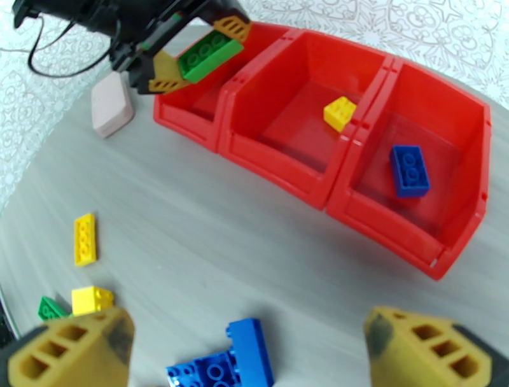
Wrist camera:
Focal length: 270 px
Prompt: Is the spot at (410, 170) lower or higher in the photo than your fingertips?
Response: higher

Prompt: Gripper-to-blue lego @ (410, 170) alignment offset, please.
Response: right by 147 millimeters, up by 7 millimeters

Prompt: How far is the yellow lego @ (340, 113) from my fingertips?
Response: 242 millimeters

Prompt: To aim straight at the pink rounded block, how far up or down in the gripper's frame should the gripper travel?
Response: up by 47 millimeters

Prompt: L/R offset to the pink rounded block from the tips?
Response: left by 229 millimeters

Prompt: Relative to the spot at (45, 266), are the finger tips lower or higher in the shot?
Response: lower

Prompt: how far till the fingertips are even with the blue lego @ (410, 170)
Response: 146 millimeters

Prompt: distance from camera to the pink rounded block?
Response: 366 millimeters

